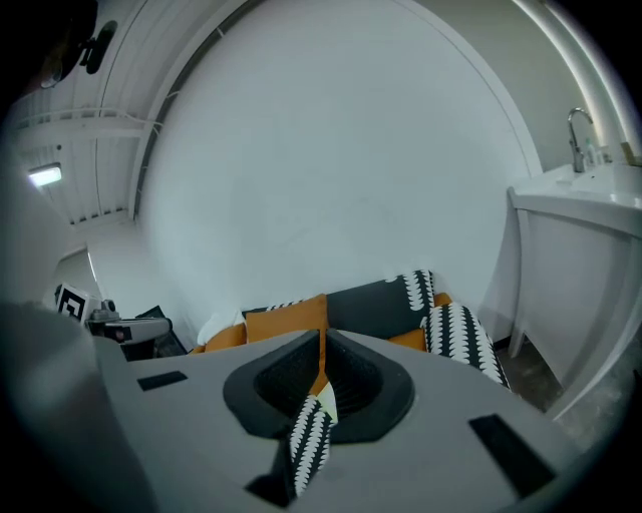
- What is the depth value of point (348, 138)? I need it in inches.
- 18 inches
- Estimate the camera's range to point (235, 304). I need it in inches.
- 39 inches
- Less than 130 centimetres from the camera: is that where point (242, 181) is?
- yes
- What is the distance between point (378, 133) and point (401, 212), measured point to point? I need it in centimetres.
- 28 centimetres
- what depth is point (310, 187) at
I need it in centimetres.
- 55 centimetres
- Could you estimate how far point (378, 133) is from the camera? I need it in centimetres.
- 41 centimetres
